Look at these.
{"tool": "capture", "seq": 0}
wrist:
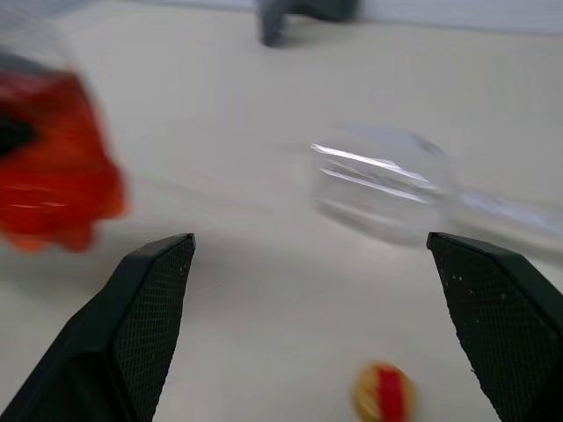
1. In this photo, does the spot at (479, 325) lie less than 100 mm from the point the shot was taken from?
yes
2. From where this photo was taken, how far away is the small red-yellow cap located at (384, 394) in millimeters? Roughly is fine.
178 mm
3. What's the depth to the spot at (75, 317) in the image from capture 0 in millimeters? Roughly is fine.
61 mm
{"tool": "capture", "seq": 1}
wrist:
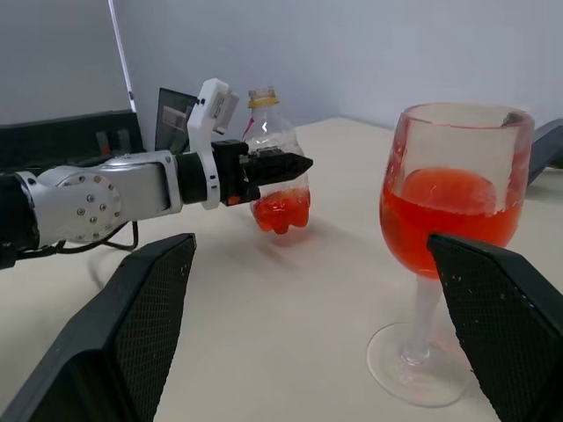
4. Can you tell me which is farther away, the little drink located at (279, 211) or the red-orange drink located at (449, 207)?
the little drink
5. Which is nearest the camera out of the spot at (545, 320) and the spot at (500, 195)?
the spot at (545, 320)
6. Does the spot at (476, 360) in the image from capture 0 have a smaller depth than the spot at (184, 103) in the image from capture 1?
yes
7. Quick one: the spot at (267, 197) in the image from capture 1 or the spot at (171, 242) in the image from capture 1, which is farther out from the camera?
the spot at (267, 197) in the image from capture 1
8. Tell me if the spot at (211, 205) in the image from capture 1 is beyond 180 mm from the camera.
yes
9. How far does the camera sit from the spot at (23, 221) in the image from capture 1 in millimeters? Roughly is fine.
252 mm
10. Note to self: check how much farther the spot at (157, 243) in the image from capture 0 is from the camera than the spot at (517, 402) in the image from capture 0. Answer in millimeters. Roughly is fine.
24 mm
